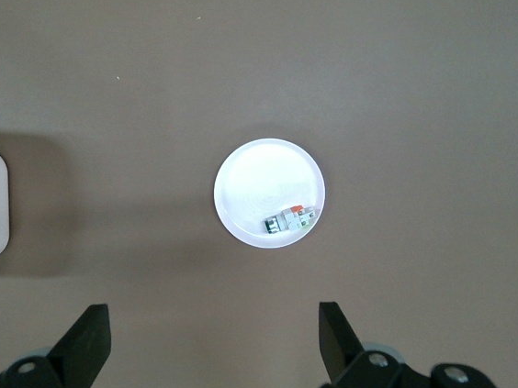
Q1. How far would the fingers have to move in a straight line to touch the plate at pixel column 269, row 176, in m? Tell me briefly.
A1. Close to 0.448 meters.

